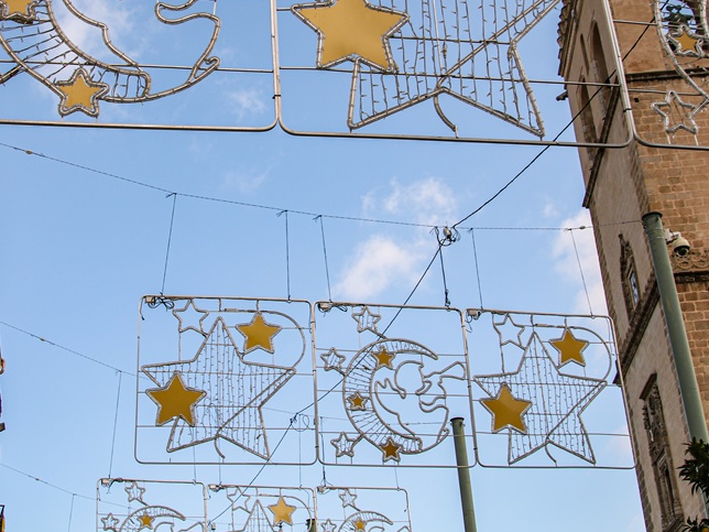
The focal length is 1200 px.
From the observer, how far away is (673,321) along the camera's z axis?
1177 centimetres

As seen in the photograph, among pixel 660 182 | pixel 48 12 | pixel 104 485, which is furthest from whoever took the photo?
pixel 660 182

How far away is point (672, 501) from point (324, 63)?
1957cm

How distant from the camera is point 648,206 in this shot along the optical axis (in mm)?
25704

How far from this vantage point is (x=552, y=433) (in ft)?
40.8

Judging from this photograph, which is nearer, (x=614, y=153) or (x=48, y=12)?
(x=48, y=12)

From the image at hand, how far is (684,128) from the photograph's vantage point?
32.5 feet

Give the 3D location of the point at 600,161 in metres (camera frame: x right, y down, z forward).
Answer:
(6.25, -2.66, 30.59)

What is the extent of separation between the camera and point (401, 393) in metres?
12.6

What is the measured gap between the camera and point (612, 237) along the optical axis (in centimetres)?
2982

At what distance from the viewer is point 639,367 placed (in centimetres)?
2806

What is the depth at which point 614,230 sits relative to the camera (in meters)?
29.6

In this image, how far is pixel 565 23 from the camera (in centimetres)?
3237

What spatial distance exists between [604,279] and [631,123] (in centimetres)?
2161

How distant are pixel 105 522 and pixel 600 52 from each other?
18768 millimetres

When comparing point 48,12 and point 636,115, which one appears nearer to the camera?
point 48,12

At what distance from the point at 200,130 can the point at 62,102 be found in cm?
107

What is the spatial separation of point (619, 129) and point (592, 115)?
327cm

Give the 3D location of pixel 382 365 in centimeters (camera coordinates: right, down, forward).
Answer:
(30, 105, 1277)

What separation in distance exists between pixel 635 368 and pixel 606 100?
651cm

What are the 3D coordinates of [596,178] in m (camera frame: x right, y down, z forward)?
(6.26, -2.25, 31.20)

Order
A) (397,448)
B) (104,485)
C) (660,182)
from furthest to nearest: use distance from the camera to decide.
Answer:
(660,182) → (104,485) → (397,448)

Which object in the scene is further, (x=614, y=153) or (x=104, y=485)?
(x=614, y=153)
